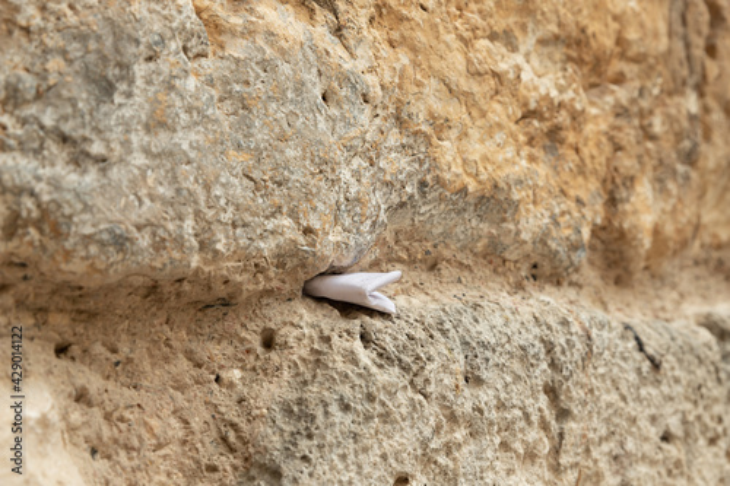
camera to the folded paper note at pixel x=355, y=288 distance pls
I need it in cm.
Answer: 41.0
